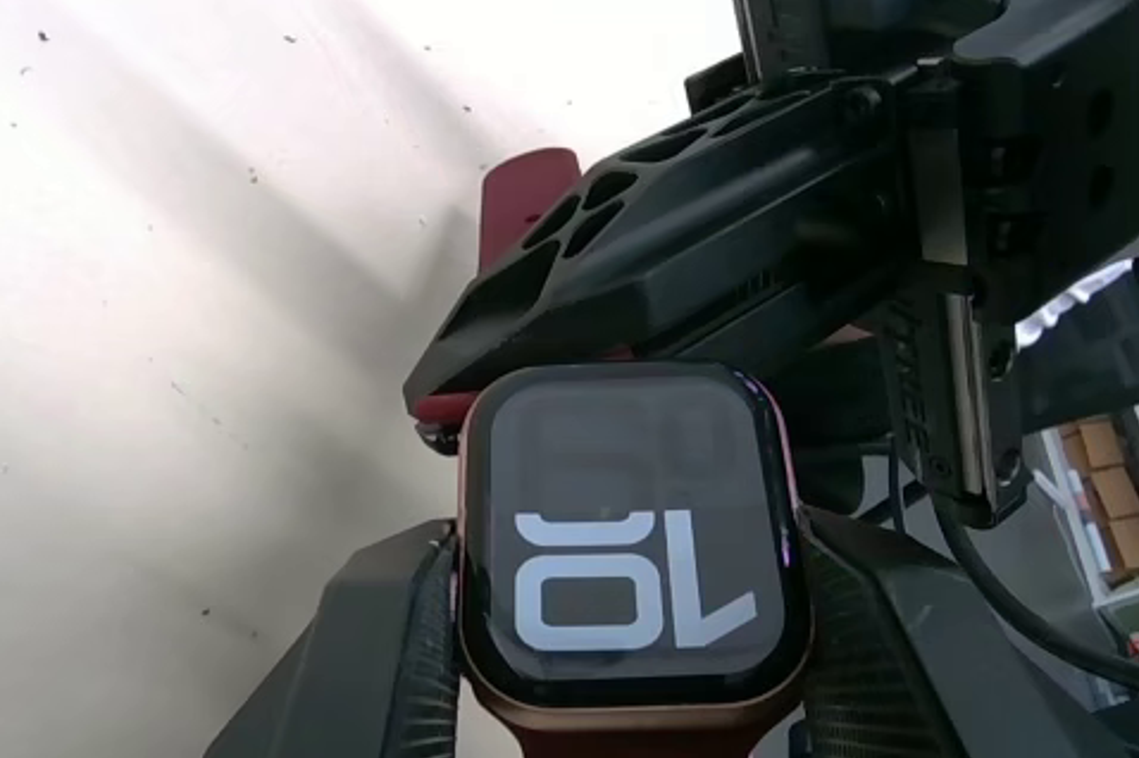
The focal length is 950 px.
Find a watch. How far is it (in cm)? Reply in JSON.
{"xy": [635, 613], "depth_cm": 8.7}
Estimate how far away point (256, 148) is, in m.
0.189
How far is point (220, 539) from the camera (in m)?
0.148
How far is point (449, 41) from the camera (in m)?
0.259
